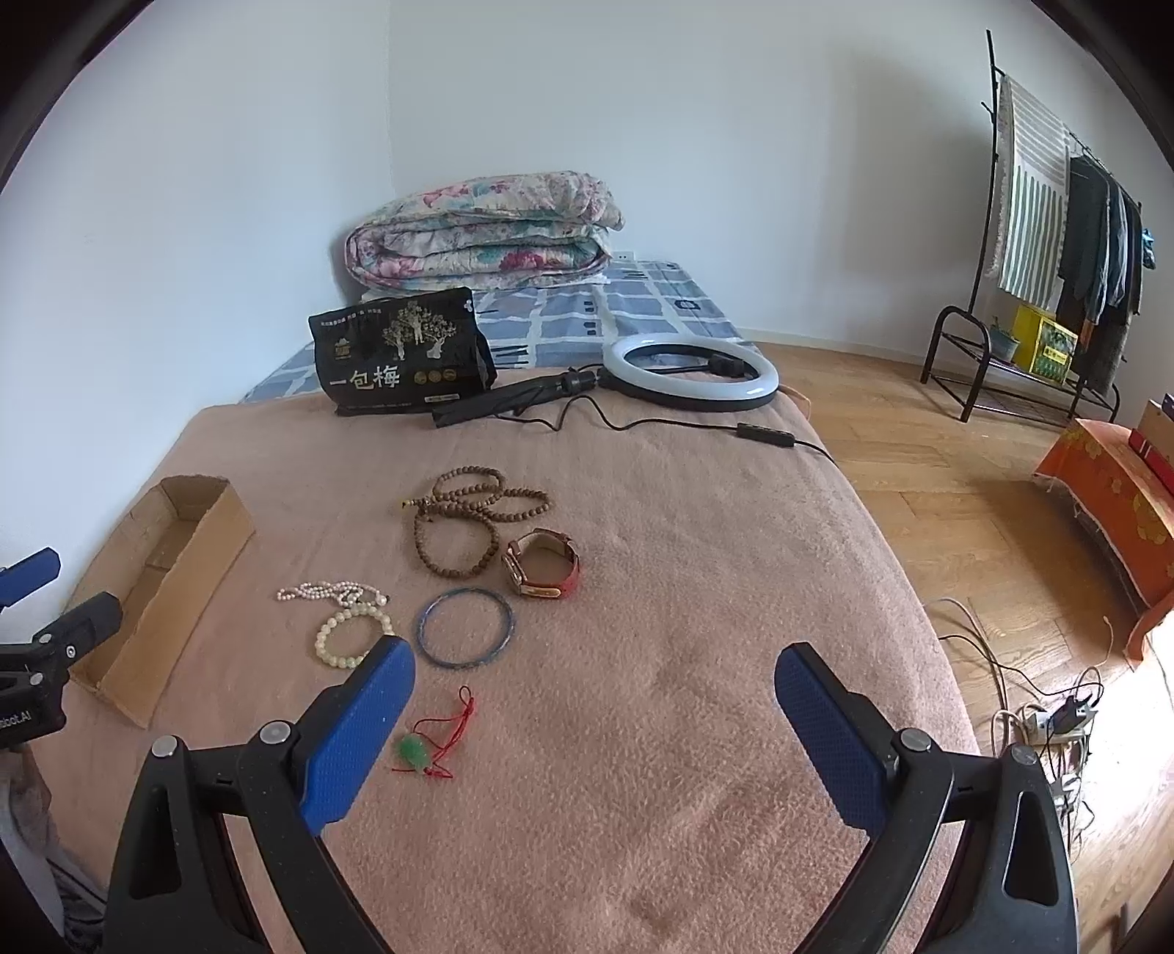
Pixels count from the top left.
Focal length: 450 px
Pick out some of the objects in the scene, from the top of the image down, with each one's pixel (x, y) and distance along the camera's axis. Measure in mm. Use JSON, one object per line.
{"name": "folded floral quilt", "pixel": [544, 230], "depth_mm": 998}
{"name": "black snack bag", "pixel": [422, 352], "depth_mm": 505}
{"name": "white ring light", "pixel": [756, 391], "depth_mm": 542}
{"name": "brown wooden bead necklace", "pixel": [472, 503], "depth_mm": 392}
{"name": "red watch", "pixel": [558, 542], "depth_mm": 353}
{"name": "pearl necklace", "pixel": [348, 594], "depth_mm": 325}

